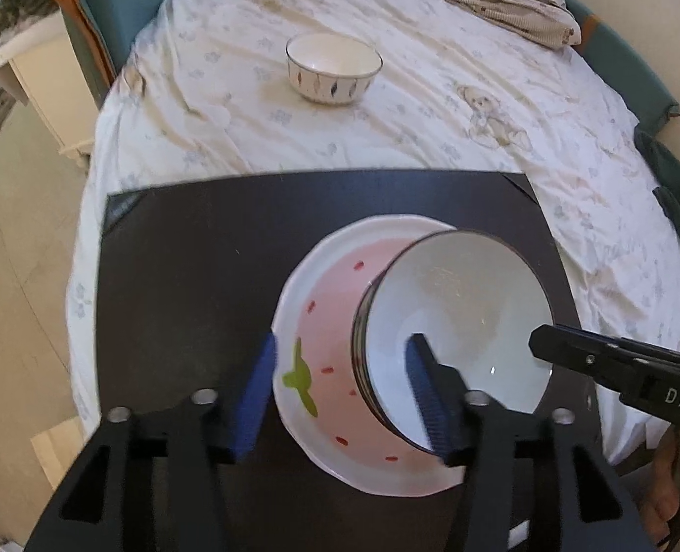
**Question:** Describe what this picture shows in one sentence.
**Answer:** A stack of bowls rests tilted on a plate on a dark surface, with another bowl on a patterned sheet behind it and black gripper parts in the foreground.

**Question:** Say which is more distant from the camera: point (87, 270) or the bowl at pixel (455, 334).
**Answer:** point (87, 270)

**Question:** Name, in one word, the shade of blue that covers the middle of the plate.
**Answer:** Pink

**Question:** what is distance between point (384, 317) and the bowl at pixel (455, 334)
Answer in mm. Digits only.
**Answer:** 41

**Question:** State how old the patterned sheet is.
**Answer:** I can't tell the sheet's age from the photo.

